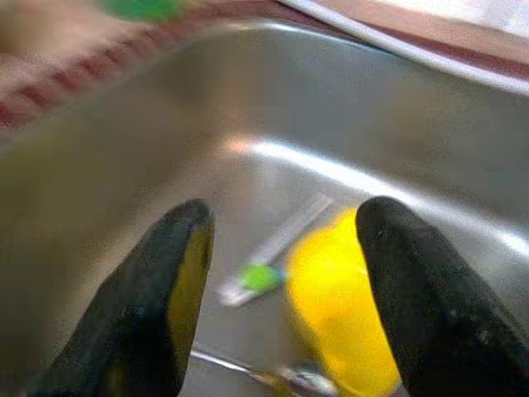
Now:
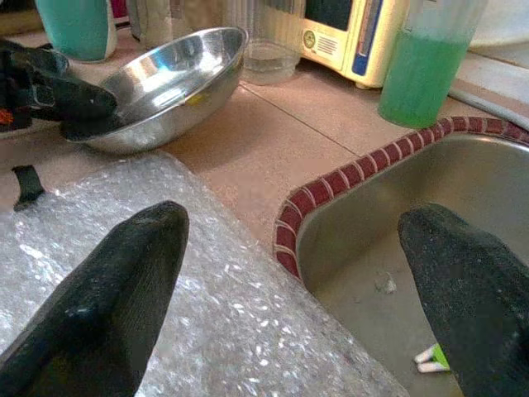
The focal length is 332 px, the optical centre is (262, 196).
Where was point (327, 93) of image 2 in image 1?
out of view
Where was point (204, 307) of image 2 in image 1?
out of view
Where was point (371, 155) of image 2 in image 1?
[74, 61]
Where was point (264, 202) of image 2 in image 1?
out of view
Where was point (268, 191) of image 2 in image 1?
out of view
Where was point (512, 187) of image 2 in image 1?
[293, 76]
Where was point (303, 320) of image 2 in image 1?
out of view
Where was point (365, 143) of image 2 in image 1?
[71, 48]
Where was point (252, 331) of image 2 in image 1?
out of view
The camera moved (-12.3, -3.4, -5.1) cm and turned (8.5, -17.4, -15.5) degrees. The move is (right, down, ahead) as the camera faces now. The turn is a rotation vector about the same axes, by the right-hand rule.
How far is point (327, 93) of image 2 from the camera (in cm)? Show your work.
Match in image 1: out of view, so can't triangulate
Estimated depth ≈ 38.1 cm
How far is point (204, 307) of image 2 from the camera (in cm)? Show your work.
Match in image 1: out of view, so can't triangulate
Estimated depth ≈ 14.5 cm
